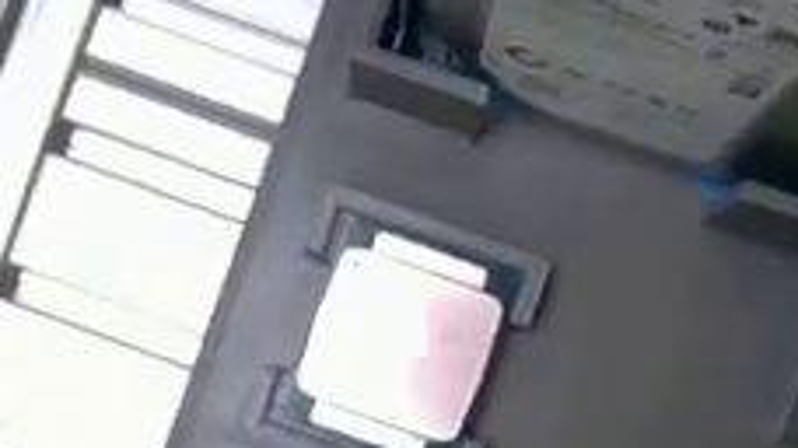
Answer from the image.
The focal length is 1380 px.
- Let's figure out how wide the square silver processor near (407, 327) is.
- 1.7 in.
- depth from camera for the square silver processor near (407, 327)
- 13.0 in.
